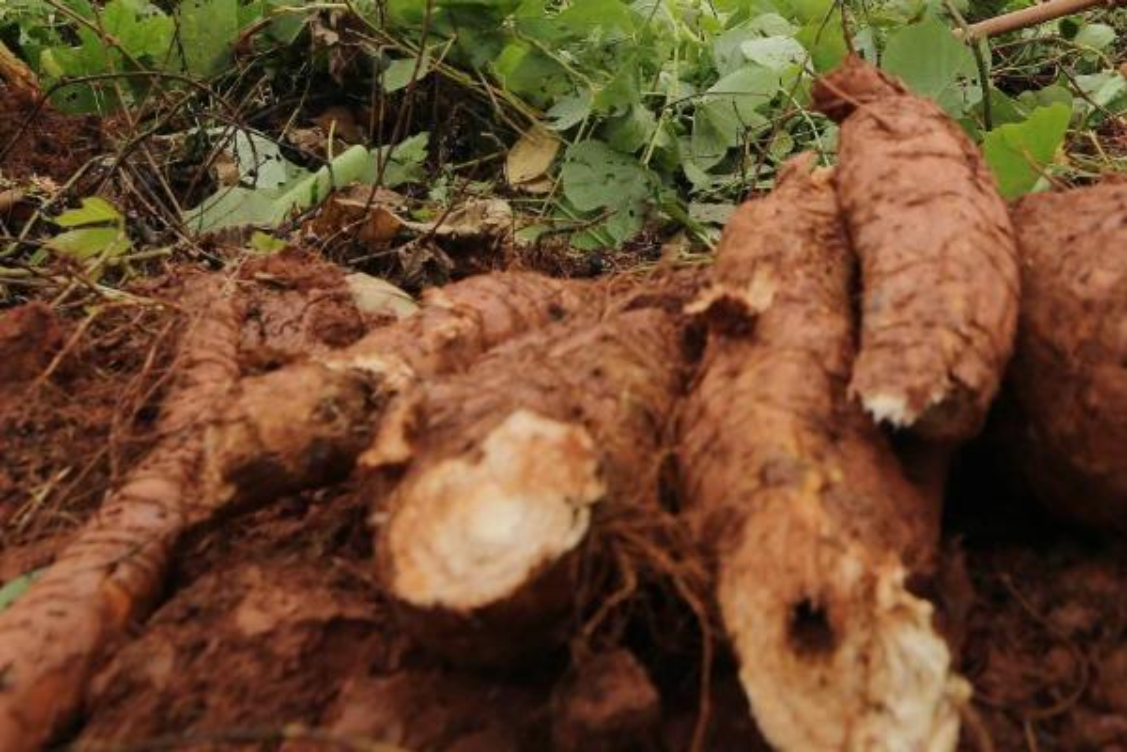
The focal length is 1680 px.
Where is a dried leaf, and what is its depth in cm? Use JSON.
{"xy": [380, 296], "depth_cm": 78.2}
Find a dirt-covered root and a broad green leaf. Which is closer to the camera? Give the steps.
Dirt-covered root: at (363, 378), depth ≈ 62.8 cm
Broad green leaf: at (278, 198), depth ≈ 97.3 cm
Comparison: 62.8 < 97.3
Closer to the camera: dirt-covered root
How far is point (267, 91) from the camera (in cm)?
116.0
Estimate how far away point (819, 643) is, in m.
0.519
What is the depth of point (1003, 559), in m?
0.604
